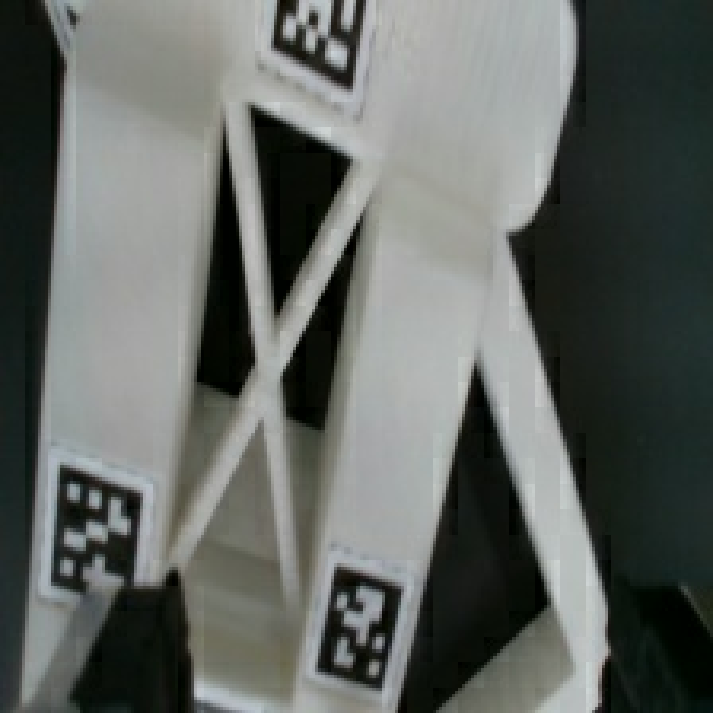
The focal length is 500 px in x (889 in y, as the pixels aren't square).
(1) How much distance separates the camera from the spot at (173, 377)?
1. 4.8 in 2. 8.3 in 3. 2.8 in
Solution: 1
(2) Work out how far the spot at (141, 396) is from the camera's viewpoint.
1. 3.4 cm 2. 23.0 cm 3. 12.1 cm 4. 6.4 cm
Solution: 3
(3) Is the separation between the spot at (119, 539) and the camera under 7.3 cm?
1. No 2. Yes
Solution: 1
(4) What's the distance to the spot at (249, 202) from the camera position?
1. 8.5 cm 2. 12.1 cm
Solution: 2
